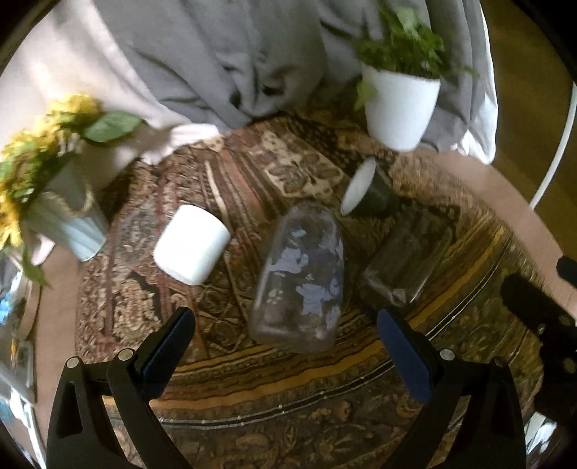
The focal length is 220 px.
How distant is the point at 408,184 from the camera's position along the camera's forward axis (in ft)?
0.94

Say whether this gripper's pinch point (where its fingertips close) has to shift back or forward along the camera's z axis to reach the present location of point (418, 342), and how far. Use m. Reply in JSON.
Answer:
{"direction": "back", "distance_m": 0.057}

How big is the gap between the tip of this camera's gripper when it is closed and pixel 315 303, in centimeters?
2.1

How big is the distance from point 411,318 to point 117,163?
52.1 centimetres

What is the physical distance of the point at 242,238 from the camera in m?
0.26

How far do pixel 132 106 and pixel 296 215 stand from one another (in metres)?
0.35

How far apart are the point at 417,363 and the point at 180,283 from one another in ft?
0.79

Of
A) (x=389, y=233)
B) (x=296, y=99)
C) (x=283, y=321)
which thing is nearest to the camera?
(x=283, y=321)

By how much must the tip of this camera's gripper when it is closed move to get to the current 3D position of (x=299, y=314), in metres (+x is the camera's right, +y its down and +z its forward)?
(0.008, 0.009, 0.004)

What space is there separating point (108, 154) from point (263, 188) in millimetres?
313

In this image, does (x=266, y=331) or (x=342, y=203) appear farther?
(x=342, y=203)

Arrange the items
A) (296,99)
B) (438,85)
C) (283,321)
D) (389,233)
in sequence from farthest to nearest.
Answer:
(296,99)
(438,85)
(389,233)
(283,321)

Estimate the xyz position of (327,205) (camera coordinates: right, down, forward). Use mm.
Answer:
(53, -51, 279)

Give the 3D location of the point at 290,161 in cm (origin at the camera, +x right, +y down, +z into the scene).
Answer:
(0.7, -13.9, 35.0)

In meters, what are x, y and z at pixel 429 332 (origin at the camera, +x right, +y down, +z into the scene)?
(0.138, 0.084, 0.169)

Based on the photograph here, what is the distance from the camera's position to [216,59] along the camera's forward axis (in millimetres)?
250

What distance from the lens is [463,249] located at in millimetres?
212

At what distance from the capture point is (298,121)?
0.42 metres

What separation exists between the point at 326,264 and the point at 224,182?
247 mm

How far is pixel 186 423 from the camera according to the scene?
0.464 ft

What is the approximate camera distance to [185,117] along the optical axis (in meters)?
0.37

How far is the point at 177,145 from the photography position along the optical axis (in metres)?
0.38

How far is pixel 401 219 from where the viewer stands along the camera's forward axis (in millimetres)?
176

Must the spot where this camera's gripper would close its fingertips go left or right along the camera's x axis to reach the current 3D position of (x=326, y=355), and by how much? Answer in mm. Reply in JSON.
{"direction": "right", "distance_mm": 36}

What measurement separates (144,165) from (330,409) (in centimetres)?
50.2

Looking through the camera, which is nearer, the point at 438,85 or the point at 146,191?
the point at 438,85

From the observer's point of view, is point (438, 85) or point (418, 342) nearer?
point (418, 342)
